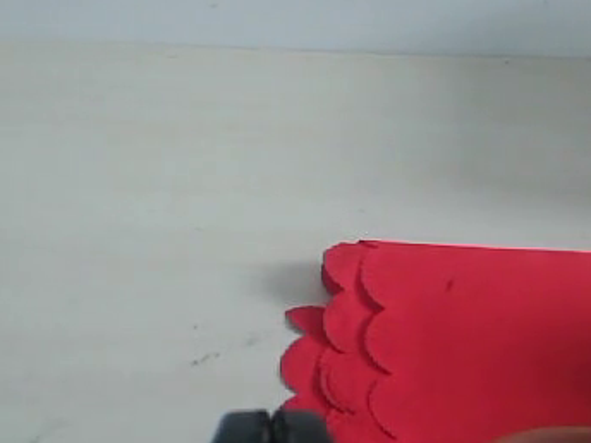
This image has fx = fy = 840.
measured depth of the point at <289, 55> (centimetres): 64
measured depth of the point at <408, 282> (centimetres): 41
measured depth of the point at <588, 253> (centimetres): 44
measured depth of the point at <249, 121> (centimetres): 55
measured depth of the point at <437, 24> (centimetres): 64
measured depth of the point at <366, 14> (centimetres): 63
